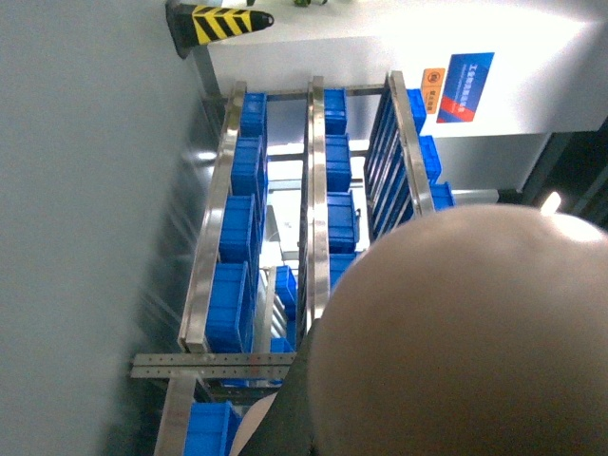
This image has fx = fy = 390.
Tell me the distance between the camera and pixel column 199, row 24. Roughly is fine.
2234 mm.
Tell me the distance between the camera and pixel column 359, row 334. Roughly is fine.
70 mm.
Tell me the distance between the camera and pixel column 352, row 374. Roughly is fine.
68 mm.
Tell me the distance between the camera and pixel column 553, row 438. Roughly is fine.
56 mm.
Tell me the distance between the camera and pixel column 443, row 313. Roughly is fine.
64 mm.
Tell me the distance between the camera and pixel column 348, row 395. Roughly is fine.
67 mm.
depth from camera for pixel column 413, row 386
Roughly is fine.
61 mm.
I need the actual distance from pixel column 443, row 313 to pixel column 199, row 24, not the on-screen one. Roughly is fine.
2614 mm.
